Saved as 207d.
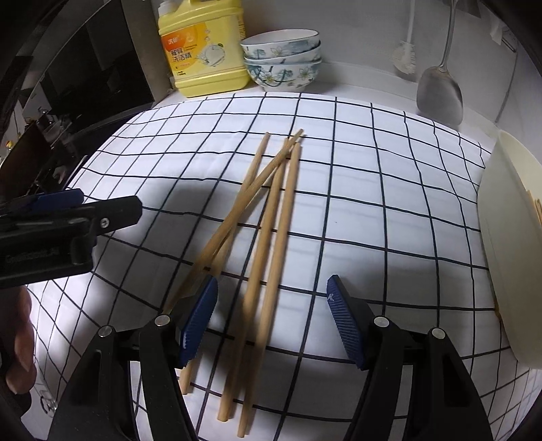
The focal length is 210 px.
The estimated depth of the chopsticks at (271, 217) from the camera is 0.150 m.
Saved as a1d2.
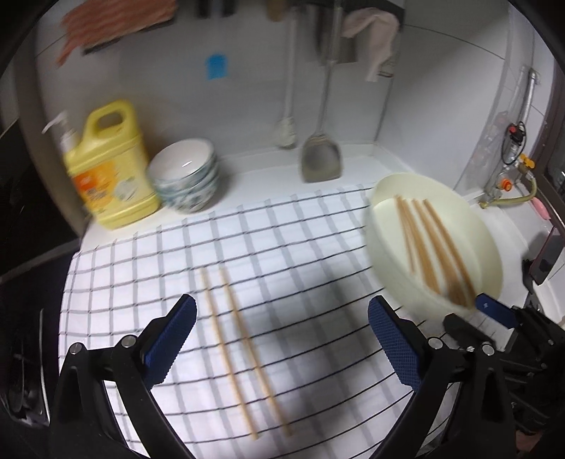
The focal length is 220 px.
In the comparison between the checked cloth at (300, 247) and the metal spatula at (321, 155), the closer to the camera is the checked cloth.
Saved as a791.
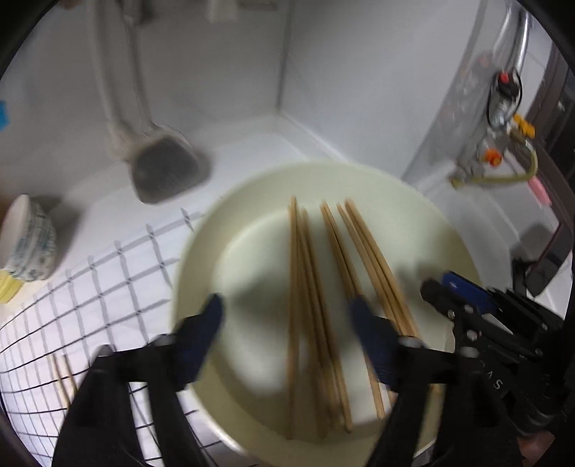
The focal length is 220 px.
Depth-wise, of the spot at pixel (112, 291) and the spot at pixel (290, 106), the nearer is the spot at pixel (112, 291).
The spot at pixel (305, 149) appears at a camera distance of 0.343 m.
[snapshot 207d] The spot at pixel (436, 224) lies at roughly 0.137 m from the camera.
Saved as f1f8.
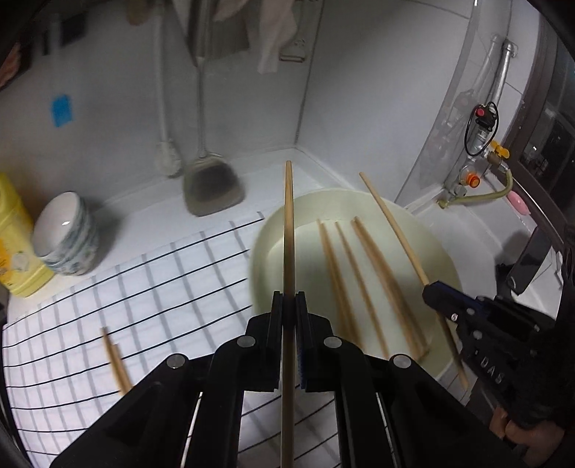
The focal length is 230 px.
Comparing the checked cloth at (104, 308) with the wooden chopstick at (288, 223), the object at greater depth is the checked cloth.
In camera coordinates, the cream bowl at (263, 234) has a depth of 0.259 m.
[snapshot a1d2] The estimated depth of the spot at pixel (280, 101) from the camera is 0.361 m.
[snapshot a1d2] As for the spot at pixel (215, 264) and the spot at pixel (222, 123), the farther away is the spot at pixel (222, 123).
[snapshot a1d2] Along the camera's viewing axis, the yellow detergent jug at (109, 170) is 0.243 m out.
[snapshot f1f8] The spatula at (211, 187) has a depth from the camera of 0.326 m.
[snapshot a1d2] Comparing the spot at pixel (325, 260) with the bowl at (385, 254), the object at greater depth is the spot at pixel (325, 260).
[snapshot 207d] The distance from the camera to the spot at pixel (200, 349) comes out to 0.107 m.
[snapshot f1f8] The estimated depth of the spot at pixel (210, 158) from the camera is 0.317 m.
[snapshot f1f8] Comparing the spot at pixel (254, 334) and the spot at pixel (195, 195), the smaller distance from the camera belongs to the spot at pixel (254, 334).
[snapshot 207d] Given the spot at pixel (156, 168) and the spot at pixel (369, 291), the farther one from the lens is the spot at pixel (156, 168).
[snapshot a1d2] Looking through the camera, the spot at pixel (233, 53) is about 0.258 m away.
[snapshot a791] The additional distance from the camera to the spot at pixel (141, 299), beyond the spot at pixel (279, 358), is 0.027 m.
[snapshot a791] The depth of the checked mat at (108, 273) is 0.192 m.
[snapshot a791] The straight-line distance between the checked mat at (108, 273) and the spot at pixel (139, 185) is 0.115 m.
